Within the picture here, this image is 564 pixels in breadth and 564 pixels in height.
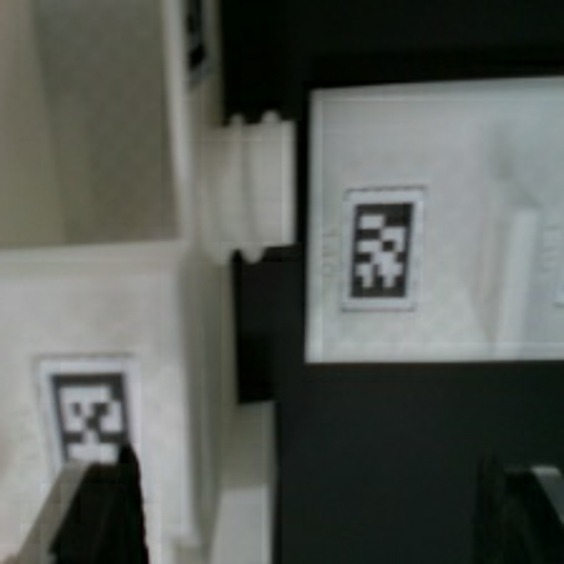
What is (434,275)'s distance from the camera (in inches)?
5.48

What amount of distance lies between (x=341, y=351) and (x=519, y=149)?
7.0 cm

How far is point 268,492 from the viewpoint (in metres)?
0.14

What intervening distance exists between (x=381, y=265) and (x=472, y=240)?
30mm

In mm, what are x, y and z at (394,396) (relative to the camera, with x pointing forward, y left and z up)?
(166, -45, -28)

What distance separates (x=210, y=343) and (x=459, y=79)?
0.10m

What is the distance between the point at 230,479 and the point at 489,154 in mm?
108

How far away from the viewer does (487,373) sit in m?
0.16

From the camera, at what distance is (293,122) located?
14.0 cm

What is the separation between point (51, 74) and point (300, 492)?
0.13m

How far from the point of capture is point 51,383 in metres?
0.10

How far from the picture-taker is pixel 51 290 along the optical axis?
0.10 metres

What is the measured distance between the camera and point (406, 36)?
133 mm

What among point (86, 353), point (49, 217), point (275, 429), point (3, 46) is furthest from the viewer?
point (275, 429)

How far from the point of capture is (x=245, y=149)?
10.8 cm

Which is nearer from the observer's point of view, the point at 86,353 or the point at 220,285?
the point at 86,353

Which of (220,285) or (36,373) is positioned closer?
(36,373)

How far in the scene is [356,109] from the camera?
0.425 ft

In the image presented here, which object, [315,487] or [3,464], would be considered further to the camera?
[315,487]

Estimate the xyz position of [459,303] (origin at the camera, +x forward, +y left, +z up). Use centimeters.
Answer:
(14.1, -6.1, -0.5)

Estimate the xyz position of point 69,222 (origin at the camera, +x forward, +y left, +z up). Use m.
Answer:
(0.149, 0.081, 0.011)

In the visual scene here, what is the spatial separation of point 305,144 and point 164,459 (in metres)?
0.07

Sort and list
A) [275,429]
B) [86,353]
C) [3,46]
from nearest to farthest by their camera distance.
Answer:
[86,353]
[3,46]
[275,429]
